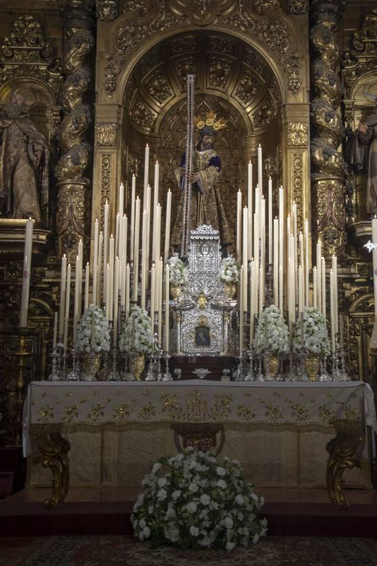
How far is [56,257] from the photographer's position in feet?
30.7

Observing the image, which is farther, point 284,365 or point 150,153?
point 150,153

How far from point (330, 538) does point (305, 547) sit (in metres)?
0.38

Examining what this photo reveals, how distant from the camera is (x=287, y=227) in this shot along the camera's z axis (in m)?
8.37

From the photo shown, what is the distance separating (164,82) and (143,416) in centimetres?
632

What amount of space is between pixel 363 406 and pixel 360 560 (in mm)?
1699

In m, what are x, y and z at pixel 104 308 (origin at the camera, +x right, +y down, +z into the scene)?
(-0.96, 0.29, 7.86)

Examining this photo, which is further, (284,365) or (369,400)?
(284,365)

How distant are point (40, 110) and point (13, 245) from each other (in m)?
2.34

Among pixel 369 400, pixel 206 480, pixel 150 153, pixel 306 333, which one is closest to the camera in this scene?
pixel 206 480

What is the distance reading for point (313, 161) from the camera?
938 cm

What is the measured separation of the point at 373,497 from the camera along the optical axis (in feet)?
20.6

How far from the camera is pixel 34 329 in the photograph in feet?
30.1

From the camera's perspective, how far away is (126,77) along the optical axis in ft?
31.8

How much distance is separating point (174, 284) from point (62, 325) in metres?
1.47

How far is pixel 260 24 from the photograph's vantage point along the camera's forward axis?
32.2ft

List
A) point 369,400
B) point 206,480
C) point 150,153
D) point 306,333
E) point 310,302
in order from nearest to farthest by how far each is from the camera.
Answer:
1. point 206,480
2. point 369,400
3. point 306,333
4. point 310,302
5. point 150,153

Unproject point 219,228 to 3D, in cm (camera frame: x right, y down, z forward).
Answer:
(45, -79, 979)

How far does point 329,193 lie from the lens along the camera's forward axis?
925 centimetres

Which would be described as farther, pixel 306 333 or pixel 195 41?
pixel 195 41

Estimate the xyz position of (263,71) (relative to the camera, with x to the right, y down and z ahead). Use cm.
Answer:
(112, -315, 1014)

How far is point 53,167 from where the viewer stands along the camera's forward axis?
9689 mm

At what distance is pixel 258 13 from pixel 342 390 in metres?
6.18
